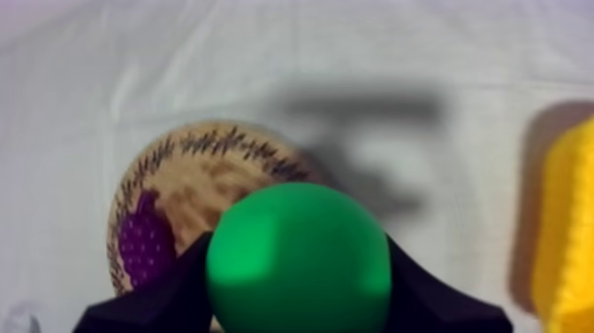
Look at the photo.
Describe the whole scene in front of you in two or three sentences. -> A round green object fills the lower middle of my view, with dark parts on either side of it. Behind it, a round tan plate-like item with a dark leafy pattern around its rim holds a purple bunch of toy-like grapes. Everything is above a pale, creased cloth-like surface, and part of a yellow object shows at the right edge.
The point at (517, 135) — depth? Report lengths in cm. Roughly is fine. Digits only. -> 29
depth of the spot seen at (190, 168)
Report lengths in cm. Roughly is fine. Digits only. -> 35
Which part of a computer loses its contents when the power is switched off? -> The RAM
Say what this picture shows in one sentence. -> It shows a close-up of a round green object in front of a patterned tan plate-like item with purple grapes on it, with a yellow object off to the right on a pale surface.
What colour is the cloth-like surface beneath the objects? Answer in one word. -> White
Quick one: depth of the point at (452, 80)? Report lengths in cm. Roughly is fine. Digits only. -> 30
What depth does the camera see the point at (417, 39) at? Report lengths in cm. Roughly is fine. Digits only. -> 31
